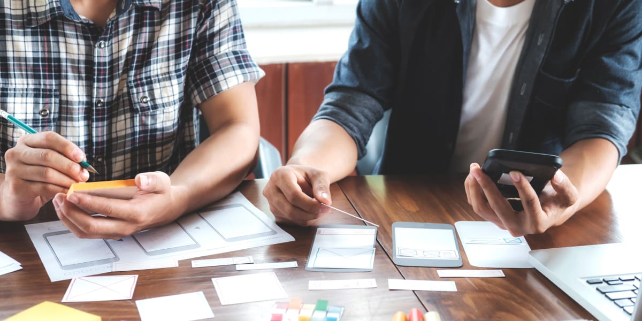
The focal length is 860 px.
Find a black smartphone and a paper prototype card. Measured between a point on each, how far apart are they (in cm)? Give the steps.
Black smartphone: pixel (522, 165), depth ≈ 87.2 cm
Paper prototype card: pixel (492, 246), depth ≈ 92.4 cm
Offset across the image ≈ 8.9 cm
Depth offset = 92.4 - 87.2 = 5.2 cm
Distance = √(offset across the image² + depth offset²) = √(8.9² + 5.2²) = 10.3 cm
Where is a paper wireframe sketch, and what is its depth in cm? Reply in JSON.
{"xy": [150, 242], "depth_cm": 91.4}
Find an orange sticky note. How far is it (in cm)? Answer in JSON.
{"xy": [106, 189], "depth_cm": 88.8}
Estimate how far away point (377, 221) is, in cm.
98.0
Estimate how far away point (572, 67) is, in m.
1.181
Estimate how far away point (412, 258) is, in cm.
89.0
